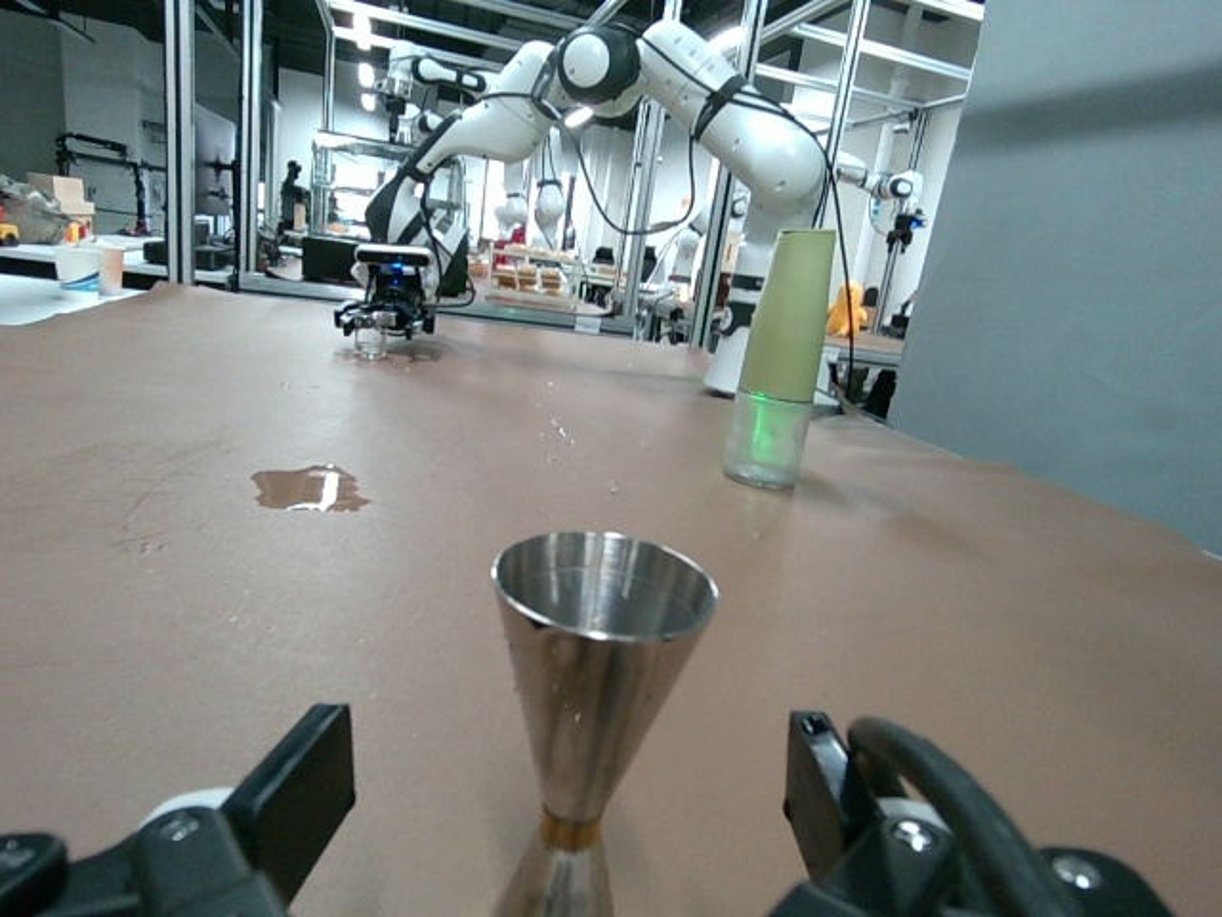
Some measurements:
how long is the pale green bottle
around 9.2 inches
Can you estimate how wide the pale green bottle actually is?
around 2.6 inches
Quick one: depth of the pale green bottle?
around 26.7 inches
